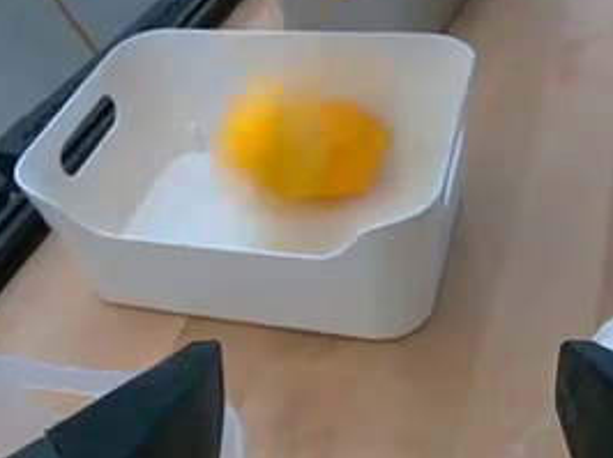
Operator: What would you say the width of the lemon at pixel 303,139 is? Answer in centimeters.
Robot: 5.7 cm
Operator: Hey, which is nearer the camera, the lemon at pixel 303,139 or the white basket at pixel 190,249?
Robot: the white basket
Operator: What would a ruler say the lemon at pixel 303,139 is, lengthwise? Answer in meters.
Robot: 0.088 m
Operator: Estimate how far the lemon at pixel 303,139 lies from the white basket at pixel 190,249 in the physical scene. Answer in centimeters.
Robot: 9.4 cm
